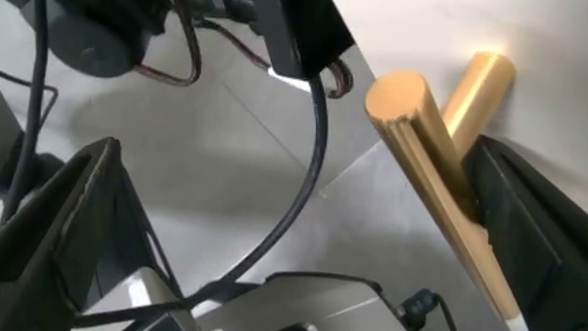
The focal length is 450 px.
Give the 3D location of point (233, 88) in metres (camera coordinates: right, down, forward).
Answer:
(-0.091, -0.115, 0.663)

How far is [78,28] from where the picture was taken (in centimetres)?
27.3

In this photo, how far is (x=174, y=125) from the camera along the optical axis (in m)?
0.662

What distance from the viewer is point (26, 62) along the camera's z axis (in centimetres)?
53.6

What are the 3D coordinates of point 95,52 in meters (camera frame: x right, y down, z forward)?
(-0.132, -0.075, 0.288)

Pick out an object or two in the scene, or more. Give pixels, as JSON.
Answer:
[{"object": "brass handle", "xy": [438, 148]}]

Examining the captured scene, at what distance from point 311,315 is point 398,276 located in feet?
0.843

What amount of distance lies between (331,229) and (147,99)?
41.7 centimetres

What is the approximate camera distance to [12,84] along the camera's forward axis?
54.2cm

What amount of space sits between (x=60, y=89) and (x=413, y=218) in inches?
23.20

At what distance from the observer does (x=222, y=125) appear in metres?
0.696

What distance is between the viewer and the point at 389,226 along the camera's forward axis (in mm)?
803

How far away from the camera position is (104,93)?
0.590 meters

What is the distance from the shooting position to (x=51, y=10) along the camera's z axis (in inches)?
10.49
